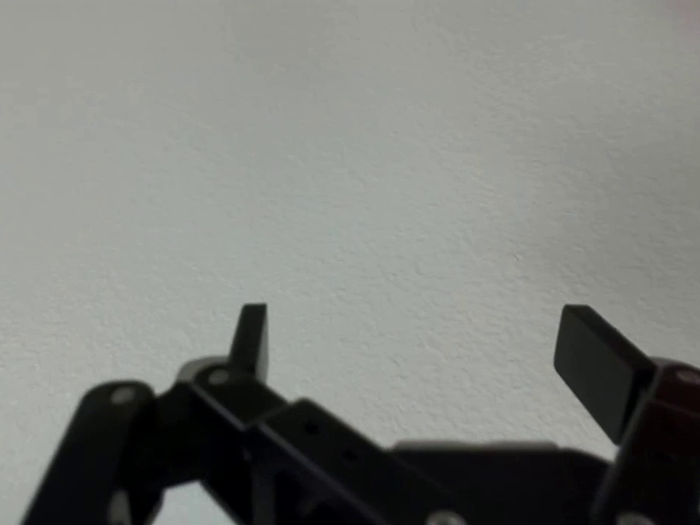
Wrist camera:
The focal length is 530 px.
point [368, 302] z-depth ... 44.5 cm
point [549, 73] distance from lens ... 48.1 cm
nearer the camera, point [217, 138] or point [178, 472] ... point [178, 472]
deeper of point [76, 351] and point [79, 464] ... point [76, 351]
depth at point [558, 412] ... 37.4 cm
